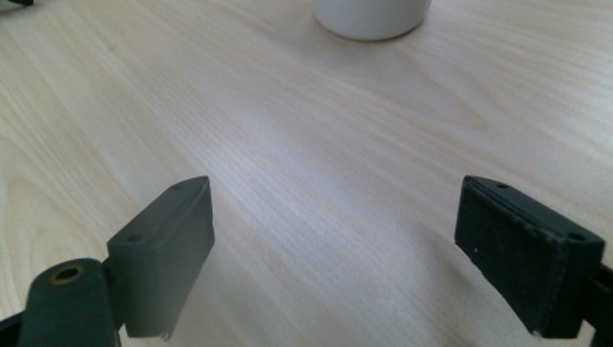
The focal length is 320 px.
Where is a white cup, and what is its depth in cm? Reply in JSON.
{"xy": [360, 19], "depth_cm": 16.6}
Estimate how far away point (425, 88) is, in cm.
15.6
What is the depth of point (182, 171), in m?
0.143
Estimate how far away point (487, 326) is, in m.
0.100
